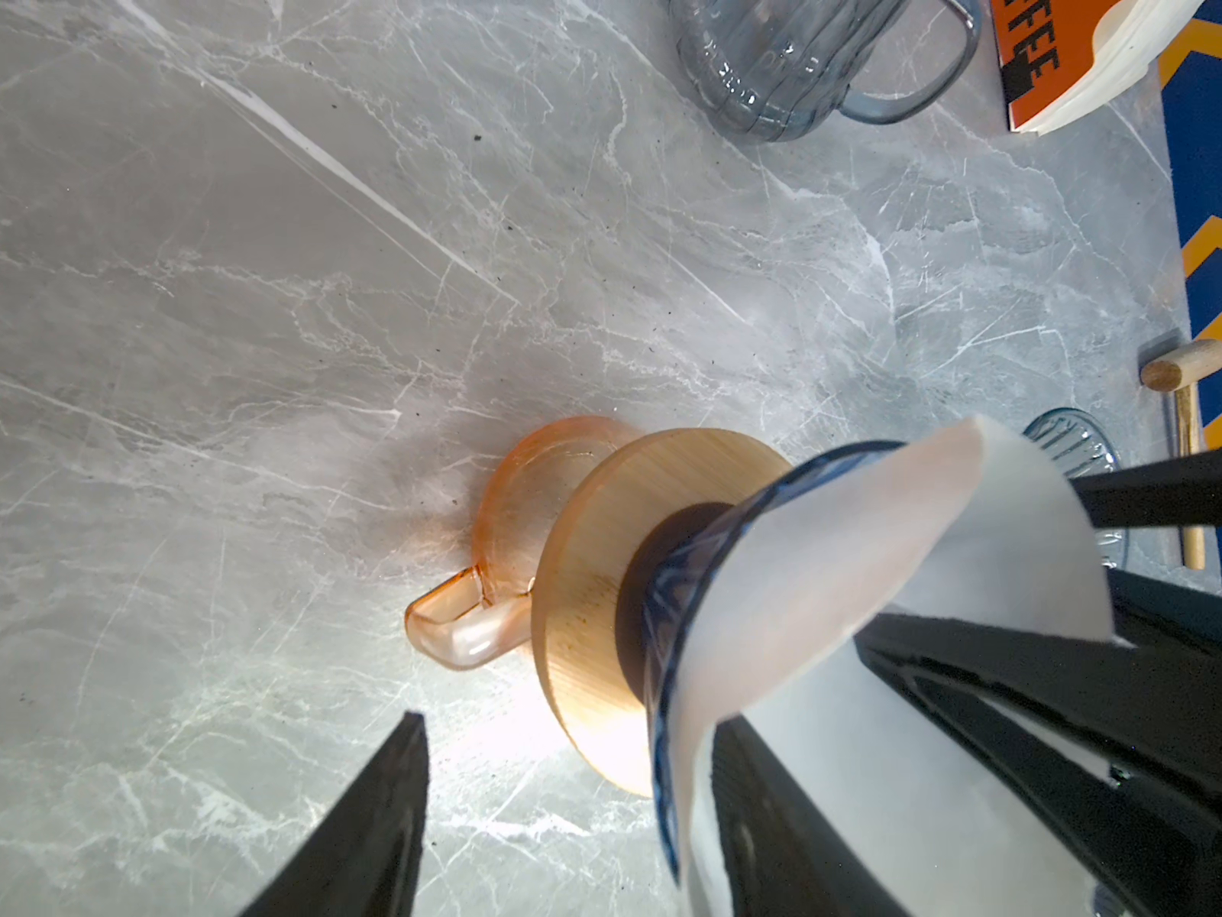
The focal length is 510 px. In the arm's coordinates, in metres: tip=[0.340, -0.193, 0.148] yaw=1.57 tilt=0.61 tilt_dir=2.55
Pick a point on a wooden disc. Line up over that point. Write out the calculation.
Wooden disc: pixel (599, 571)
Going straight down, the gripper lands at: (496, 643)
Error right in the picture ≈ 0.022 m
Error up in the picture ≈ 0.022 m
Picture right, in the arm's axes = (cos(yaw), sin(yaw)) = (cos(1.57), sin(1.57)) = (0.001, 1.000)
Picture up, in the arm's axes = (-sin(yaw), cos(yaw)) = (-1.000, 0.001)
Move = error right × picture right + error up × picture up = 0.022 × (0.001, 1.000) + 0.022 × (-1.000, 0.001) = (-0.022, 0.022) m
Goal = tip + move = (0.340, -0.193) + (-0.022, 0.022) = (0.318, -0.171) m
Length of the move = √((-0.022)² + 0.022²) = 0.031 m
Lined up before moving (within 0.02 m)? 0.031 ≥ 0.02, so no
